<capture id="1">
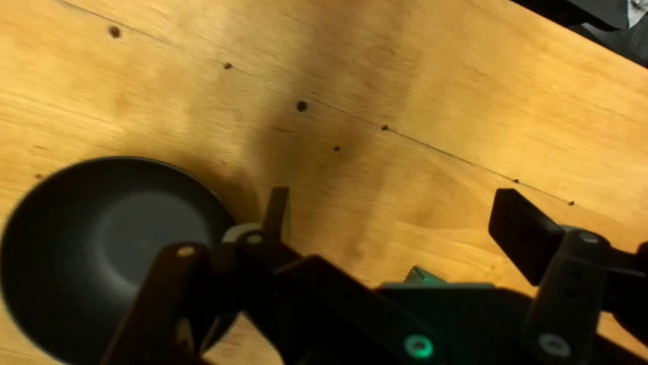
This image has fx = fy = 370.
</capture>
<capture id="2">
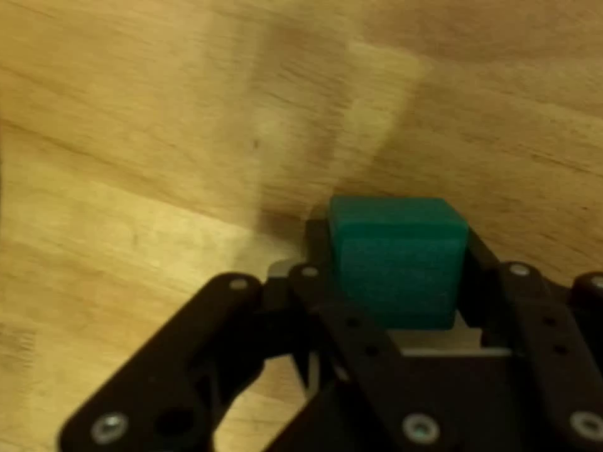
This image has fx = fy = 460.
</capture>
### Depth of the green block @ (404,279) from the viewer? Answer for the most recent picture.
0.142 m

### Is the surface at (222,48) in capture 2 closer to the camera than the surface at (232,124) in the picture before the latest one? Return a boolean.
true

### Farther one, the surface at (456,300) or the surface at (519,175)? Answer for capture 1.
the surface at (519,175)

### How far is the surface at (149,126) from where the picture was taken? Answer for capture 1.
0.332 m

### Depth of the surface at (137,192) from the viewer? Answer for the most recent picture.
0.183 m

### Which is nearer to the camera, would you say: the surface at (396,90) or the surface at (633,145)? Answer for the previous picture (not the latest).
the surface at (396,90)

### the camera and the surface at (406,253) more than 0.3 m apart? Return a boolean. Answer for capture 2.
false

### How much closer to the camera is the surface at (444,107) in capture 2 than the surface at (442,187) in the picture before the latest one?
0.223 m

